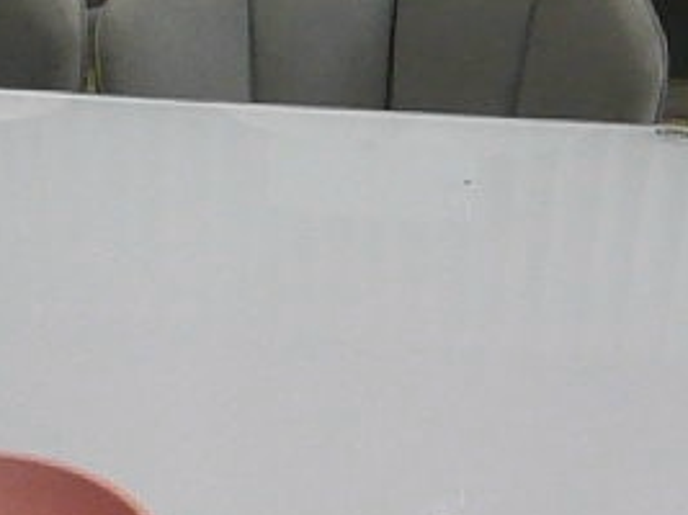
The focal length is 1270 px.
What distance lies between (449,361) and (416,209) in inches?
6.82

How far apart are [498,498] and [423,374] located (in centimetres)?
9.3

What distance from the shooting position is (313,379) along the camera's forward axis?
0.530 metres

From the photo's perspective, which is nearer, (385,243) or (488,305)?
(488,305)

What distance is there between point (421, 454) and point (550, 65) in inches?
25.57

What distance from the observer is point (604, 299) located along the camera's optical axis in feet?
2.008

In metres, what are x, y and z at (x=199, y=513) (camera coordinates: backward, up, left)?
(-0.442, -0.090, 0.050)

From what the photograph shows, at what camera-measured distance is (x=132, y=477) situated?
46.0cm

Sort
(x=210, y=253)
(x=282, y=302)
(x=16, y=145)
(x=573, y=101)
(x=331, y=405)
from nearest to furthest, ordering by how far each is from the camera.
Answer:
(x=331, y=405) < (x=282, y=302) < (x=210, y=253) < (x=16, y=145) < (x=573, y=101)

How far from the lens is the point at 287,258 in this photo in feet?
2.112

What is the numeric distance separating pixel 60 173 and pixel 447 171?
229 mm

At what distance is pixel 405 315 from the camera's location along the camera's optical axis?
1.928 ft

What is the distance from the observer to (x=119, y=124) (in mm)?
825

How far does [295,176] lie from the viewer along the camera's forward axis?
29.60 inches

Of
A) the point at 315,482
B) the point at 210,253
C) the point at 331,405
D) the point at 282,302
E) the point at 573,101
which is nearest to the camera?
the point at 315,482

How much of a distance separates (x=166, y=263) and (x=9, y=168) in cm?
16.5

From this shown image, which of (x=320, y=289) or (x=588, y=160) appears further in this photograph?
(x=588, y=160)

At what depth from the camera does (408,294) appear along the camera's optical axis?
1.994 ft

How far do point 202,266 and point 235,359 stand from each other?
3.79 inches

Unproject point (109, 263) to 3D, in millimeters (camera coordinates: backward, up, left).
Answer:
(-630, -3, 116)

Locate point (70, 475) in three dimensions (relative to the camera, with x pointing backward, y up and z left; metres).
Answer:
(-0.366, -0.063, 0.079)

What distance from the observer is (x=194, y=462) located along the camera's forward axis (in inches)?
18.51

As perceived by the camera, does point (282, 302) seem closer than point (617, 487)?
No
